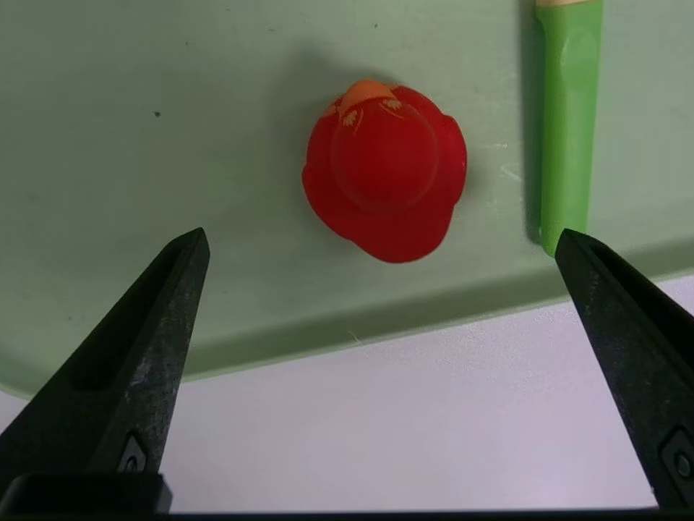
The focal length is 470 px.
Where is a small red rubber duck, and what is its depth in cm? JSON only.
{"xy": [383, 176], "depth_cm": 11.2}
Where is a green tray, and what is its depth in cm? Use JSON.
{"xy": [97, 121], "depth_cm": 13.9}
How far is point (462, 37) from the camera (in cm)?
13.6
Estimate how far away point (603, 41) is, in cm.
13.9
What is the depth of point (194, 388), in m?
0.182
